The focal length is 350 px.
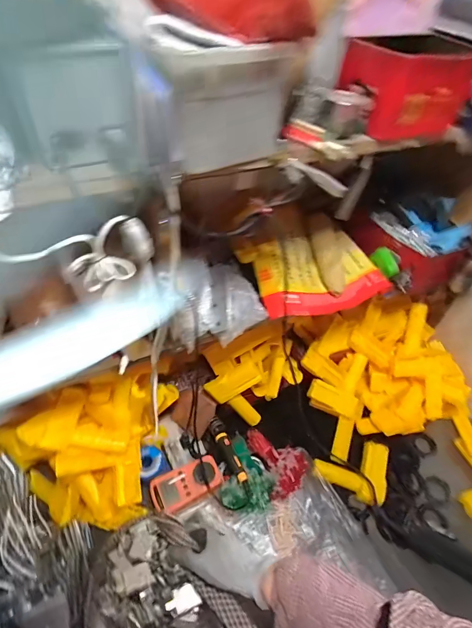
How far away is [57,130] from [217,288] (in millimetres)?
316

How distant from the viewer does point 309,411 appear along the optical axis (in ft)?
2.571

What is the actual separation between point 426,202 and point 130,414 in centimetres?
64.9

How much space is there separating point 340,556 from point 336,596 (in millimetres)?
264

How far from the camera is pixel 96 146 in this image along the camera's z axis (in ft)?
1.052

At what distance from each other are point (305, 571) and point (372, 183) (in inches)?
25.22

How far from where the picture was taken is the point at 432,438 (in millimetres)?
740

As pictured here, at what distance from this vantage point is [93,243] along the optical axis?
349 mm

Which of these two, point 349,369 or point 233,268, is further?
point 349,369

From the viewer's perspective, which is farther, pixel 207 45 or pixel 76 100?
pixel 76 100

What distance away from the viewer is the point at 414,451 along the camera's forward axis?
73.1cm

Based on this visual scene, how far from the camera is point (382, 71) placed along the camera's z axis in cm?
39.8

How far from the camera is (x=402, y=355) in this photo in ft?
2.576

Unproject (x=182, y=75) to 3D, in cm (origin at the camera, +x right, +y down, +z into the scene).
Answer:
(-4.1, -18.6, 27.3)

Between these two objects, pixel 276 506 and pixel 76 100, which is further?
pixel 276 506

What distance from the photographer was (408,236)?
0.636 m

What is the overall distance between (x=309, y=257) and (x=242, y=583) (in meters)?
0.520

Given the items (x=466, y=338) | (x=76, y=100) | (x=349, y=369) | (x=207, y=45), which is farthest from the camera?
(x=466, y=338)

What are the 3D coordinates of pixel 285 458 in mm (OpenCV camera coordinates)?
(92, 270, 655)

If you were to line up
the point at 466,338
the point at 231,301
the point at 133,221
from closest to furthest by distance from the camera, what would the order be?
the point at 133,221 → the point at 231,301 → the point at 466,338

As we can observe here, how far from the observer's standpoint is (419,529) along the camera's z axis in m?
0.633

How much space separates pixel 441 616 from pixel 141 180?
20.43 inches

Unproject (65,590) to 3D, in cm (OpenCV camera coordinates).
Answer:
(-23.7, 38.6, 48.9)
